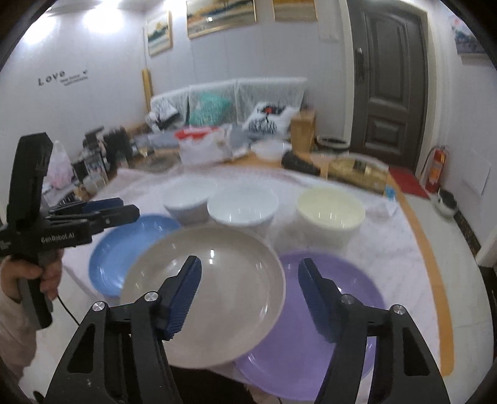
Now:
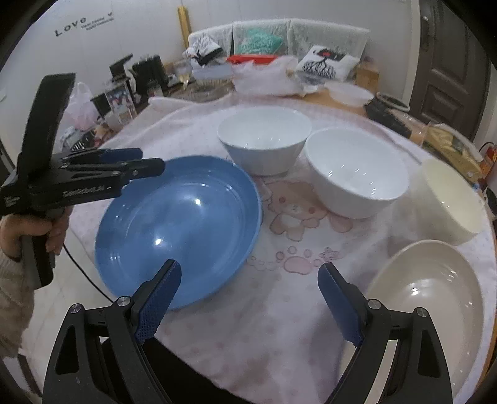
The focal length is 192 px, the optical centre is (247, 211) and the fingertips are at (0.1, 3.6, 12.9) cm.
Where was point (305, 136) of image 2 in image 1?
[212, 197]
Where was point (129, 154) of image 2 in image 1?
[108, 204]
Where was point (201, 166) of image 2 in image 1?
[154, 222]
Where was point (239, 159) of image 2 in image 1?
[174, 216]
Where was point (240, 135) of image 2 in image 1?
[176, 200]
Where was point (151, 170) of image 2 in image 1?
[124, 217]
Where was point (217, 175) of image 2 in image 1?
[164, 228]
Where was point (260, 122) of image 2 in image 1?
[190, 190]
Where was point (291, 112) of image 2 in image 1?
[208, 180]
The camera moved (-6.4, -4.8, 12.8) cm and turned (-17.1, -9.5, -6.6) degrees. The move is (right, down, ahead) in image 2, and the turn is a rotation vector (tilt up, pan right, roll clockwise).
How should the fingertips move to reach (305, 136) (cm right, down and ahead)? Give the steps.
In image 1: (212, 197)
Lens distortion: too large to triangulate
Depth ≈ 20.2 cm
Right of the camera ≈ 6.6 cm
Down from the camera ≈ -8.6 cm
From the fingertips = (right, down, depth) - fingertips = (6.6, -8.6, 20.2) - (0.1, 3.6, 12.9) = (6.5, -12.2, 7.3) cm
Would the fingertips close on that exact spot? no
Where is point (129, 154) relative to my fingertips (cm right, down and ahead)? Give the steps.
In image 1: (108, 204)
Lens distortion: too large to triangulate
Depth ≈ 20.0 cm
Right of the camera ≈ -14.8 cm
Down from the camera ≈ -7.2 cm
From the fingertips = (right, down, depth) - fingertips = (-14.8, -7.2, 20.0) - (0.1, 3.6, 12.9) = (-14.9, -10.8, 7.1) cm
Would the fingertips close on that exact spot? no
